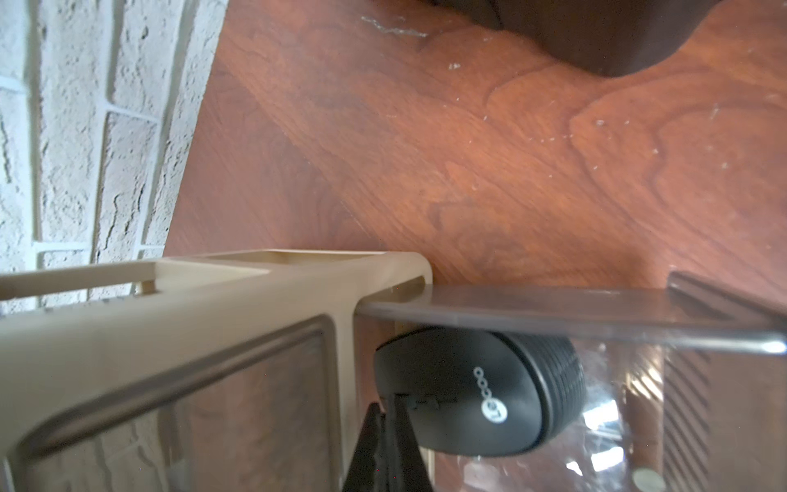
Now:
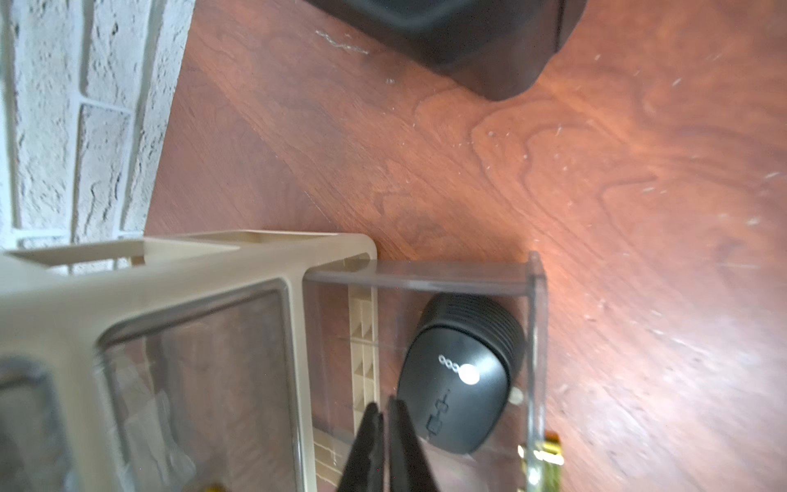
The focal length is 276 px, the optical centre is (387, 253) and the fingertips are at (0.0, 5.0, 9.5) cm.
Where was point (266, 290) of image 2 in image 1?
[307, 332]
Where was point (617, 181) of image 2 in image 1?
out of view
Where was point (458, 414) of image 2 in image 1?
out of view
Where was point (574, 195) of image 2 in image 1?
[740, 203]
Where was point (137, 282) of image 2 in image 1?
[102, 333]
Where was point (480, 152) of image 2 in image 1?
[582, 148]
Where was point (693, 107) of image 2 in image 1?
out of view
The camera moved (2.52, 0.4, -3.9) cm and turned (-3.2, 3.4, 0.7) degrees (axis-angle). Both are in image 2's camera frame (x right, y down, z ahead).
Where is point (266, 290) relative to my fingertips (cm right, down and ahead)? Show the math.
Same point in image 1: (307, 332)
Lens distortion: small
With the camera's turn undone = (307, 332) rotated by (3.2, -3.4, -0.7) degrees = (291, 318)
Disparity in y = 318 - 290 = 28 px
Pixels from centre = 318 - 253 = 65 px
Depth = (focal length × move down - pixels from centre × move ahead) / disparity = (276 × 0.4 - 65 × (-3.9)) / 28 = (110.4 - (-253.5)) / 28 = 363.9 / 28 = 13.0 cm
Right of the camera = (x - centre x) × depth / focal length = (266 - 387) × 13.0 / 276 = -5.7 cm
Down from the camera = (y - centre y) × depth / focal length = (290 - 253) × 13.0 / 276 = 1.7 cm
From the fingertips = (right, down, depth) - fingertips = (-5.7, 1.7, 13.0) - (0.0, 5.0, 9.5) = (-5.7, -3.3, 3.5) cm
Would closing now pinch that exact spot? no
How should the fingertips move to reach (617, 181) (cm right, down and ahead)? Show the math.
Same point in image 1: out of view, so can't triangulate
Estimated depth ≈ 13.9 cm
Right of the camera ≈ 11.6 cm
Down from the camera ≈ -3.4 cm
From the fingertips = (right, down, depth) - fingertips = (11.6, -3.4, 13.9) - (0.0, 5.0, 9.5) = (11.6, -8.4, 4.4) cm
Would closing now pinch that exact spot? no
